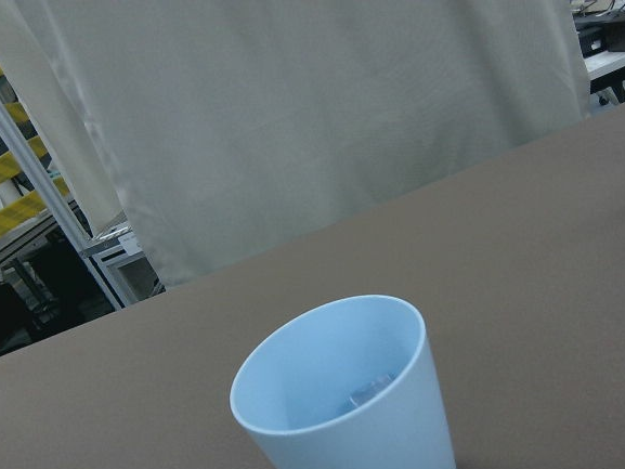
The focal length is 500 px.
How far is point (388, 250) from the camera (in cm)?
44.4
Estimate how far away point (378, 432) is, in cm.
16.1
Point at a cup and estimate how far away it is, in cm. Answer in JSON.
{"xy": [337, 395], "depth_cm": 22.6}
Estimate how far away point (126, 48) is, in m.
0.971
